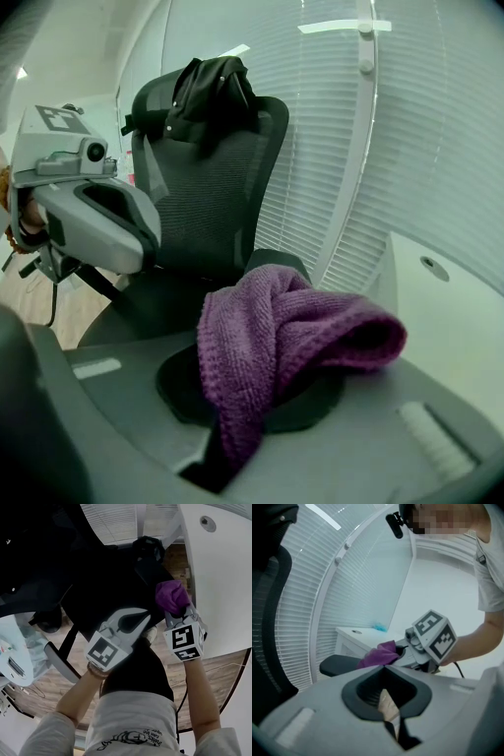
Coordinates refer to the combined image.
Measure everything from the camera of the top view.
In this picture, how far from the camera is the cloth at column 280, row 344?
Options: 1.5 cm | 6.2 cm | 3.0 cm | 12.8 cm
6.2 cm
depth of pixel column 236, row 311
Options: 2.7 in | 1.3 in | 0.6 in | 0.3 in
2.7 in
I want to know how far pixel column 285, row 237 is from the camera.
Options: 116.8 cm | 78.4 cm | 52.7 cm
52.7 cm
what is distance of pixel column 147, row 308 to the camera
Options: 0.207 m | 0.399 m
0.399 m
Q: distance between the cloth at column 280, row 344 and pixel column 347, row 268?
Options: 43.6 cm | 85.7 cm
43.6 cm
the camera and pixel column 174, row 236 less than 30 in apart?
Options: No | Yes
Yes
